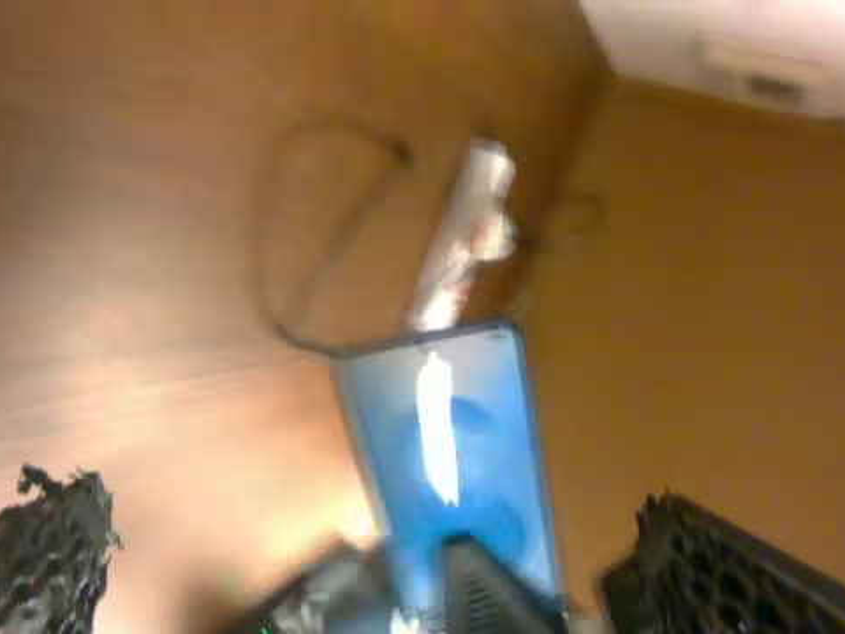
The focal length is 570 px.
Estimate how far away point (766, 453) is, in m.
0.802
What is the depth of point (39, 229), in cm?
25.5
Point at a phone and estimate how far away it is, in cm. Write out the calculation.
Location: (433, 388)
Edge pixels: (369, 489), (542, 459)
Size in the image = √((542 - 369)² + (489 - 459)²) = 176 px
Actual size ≈ 7.6 cm
Distance = focal length · actual size / size in the image = 570 · 7.6 / 176 = 24.6 cm
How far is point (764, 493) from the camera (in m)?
0.802
